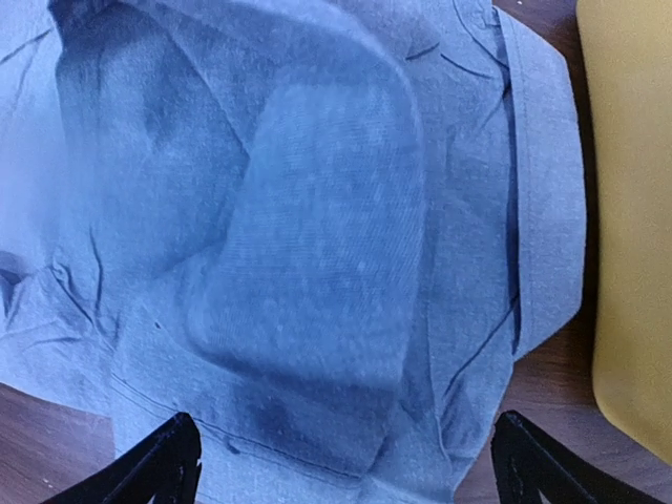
At what distance from the camera does pixel (573, 335) appear? Answer in m. Format: JSON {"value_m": 0.151}
How far back from the lens is pixel (93, 462)? Answer in m. Format: JSON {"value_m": 0.138}
Looking at this photo, what's the depth of pixel (449, 26)? Answer in m. Format: JSON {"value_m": 0.150}
